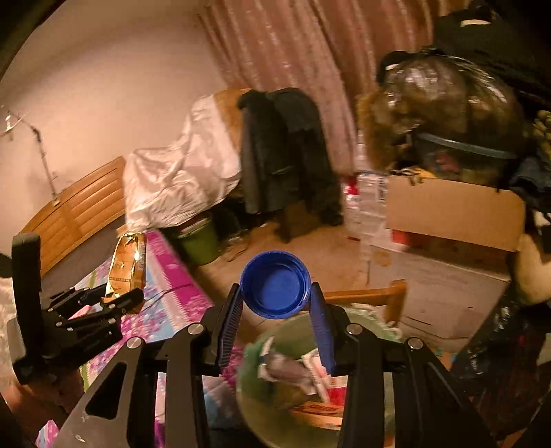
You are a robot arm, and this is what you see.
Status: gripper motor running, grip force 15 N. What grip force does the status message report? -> The reported grip force is 15 N.
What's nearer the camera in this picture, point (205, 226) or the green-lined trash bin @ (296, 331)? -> the green-lined trash bin @ (296, 331)
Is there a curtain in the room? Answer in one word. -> Yes
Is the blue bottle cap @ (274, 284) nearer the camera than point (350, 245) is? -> yes
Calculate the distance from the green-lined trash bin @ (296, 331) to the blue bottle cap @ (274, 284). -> 26.3 cm
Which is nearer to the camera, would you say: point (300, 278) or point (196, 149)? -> point (300, 278)
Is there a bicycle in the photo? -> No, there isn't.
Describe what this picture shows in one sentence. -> A black gripper holds a round blue object above a green-lined bin with trash in it, in a cluttered room with a bed, hanging clothes, curtains and a cardboard box.
